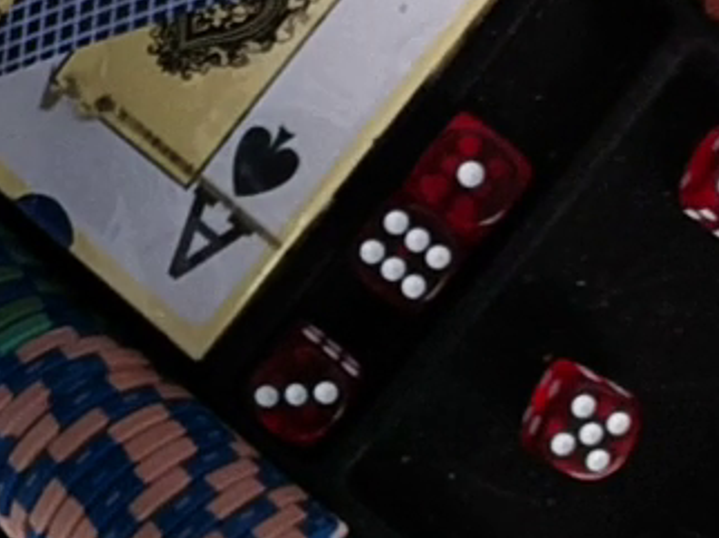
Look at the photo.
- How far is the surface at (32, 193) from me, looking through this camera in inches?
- ~4.3 inches
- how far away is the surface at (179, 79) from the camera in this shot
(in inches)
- ~4.3 inches
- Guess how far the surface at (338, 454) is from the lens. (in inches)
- ~4.8 inches
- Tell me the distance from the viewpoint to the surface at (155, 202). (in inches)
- ~4.3 inches
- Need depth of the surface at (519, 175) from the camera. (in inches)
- ~4.7 inches
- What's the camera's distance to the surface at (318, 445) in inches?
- ~4.9 inches
